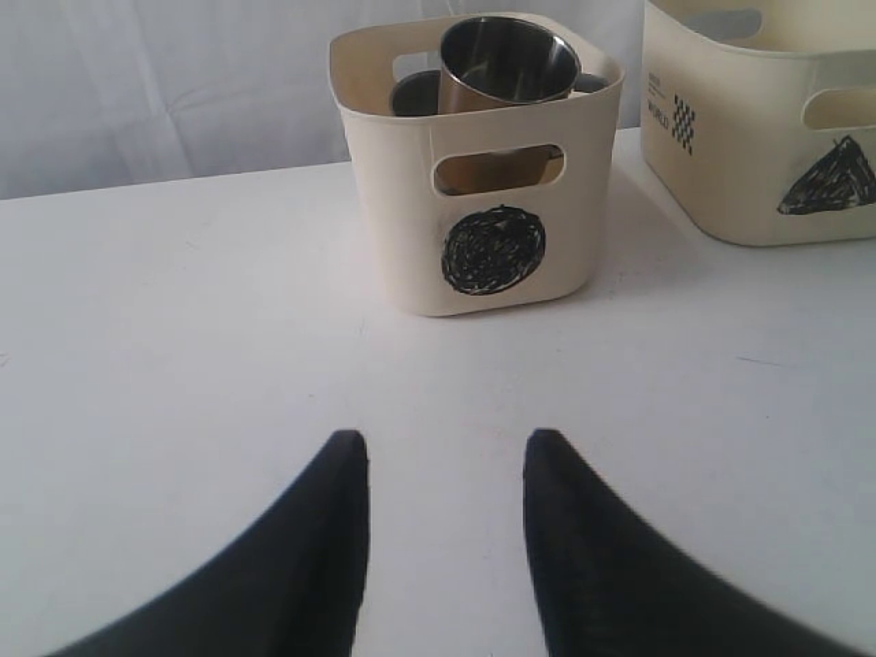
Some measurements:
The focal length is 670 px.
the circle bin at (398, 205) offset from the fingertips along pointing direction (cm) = 33.6
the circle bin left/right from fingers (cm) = 2.6 to the left
